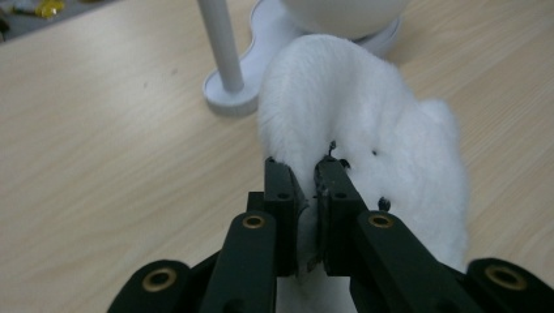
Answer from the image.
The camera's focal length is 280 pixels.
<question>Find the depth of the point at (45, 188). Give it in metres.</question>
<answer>Around 0.229 m.</answer>
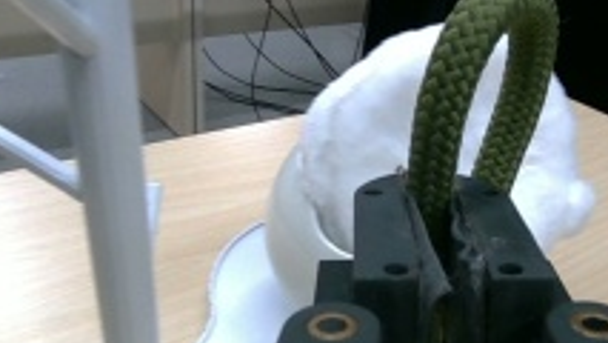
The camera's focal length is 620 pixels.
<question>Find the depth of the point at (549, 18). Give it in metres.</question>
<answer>Around 0.094 m.</answer>
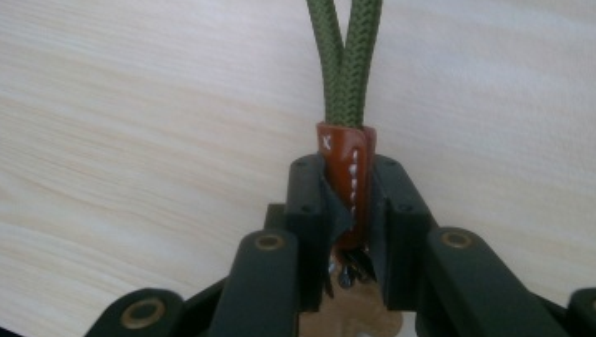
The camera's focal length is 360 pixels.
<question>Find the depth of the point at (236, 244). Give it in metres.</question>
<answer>Around 0.160 m.</answer>
